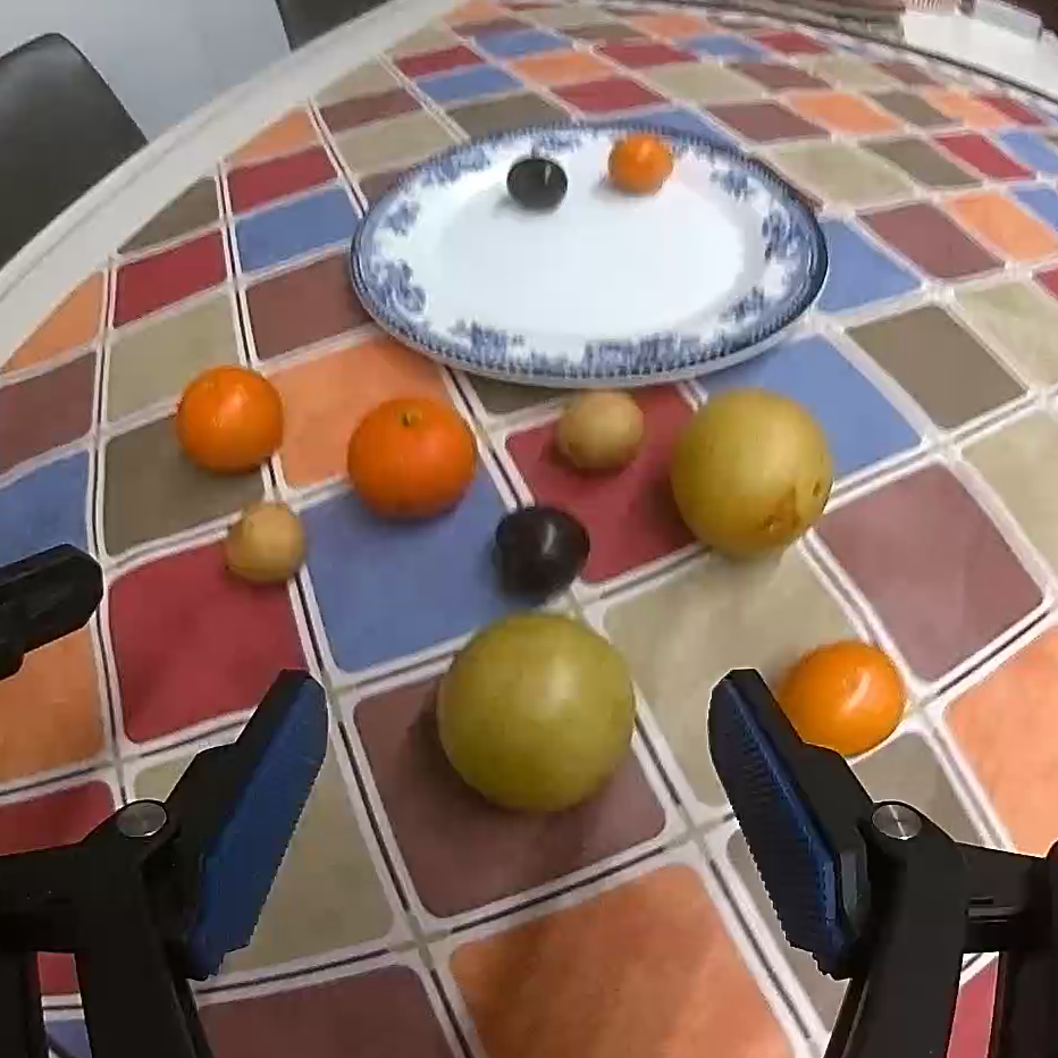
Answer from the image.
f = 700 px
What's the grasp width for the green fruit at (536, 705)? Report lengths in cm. 4.5 centimetres
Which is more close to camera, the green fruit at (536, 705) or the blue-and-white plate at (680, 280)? the green fruit
